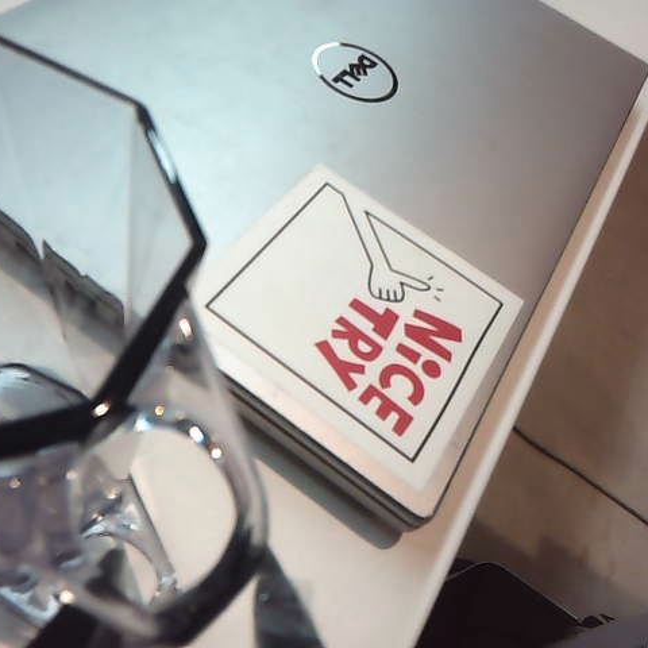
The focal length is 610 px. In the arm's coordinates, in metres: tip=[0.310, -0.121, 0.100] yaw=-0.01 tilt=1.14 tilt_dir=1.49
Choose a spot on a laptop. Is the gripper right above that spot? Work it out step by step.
Laptop: pixel (377, 174)
Going straight down, the gripper lands at: (170, 632)
Offset right in the image ≈ 0.063 m
Offset up in the image ≈ 0.165 m
Image right, in the arm's axes = (cos(yaw), sin(yaw)) = (cos(-0.01), sin(-0.01)) = (1.000, -0.010)
Image up, in the arm's axes = (-sin(yaw), cos(yaw)) = (0.010, 1.000)
Move = offset right · image right + offset up · image up = 0.063 · (1.000, -0.010) + 0.165 · (0.010, 1.000) = (0.065, 0.164) m
New position = tip + move = (0.310, -0.121) + (0.065, 0.164) = (0.375, 0.043) m
Distance to move = √(0.065² + 0.164²) = 0.176 m
Lined up (within 0.02 m)? 0.176 ≥ 0.02, so no
